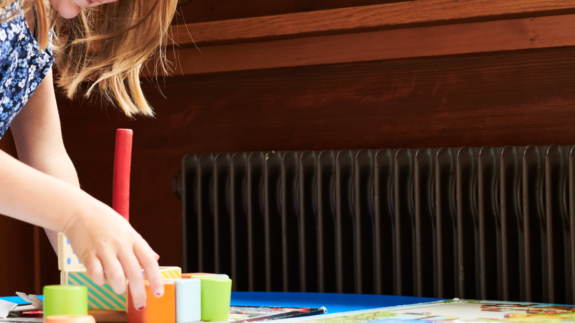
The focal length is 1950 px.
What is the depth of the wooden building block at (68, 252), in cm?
203.2
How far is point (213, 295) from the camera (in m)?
1.985
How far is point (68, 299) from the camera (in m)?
1.917
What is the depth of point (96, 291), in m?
2.022
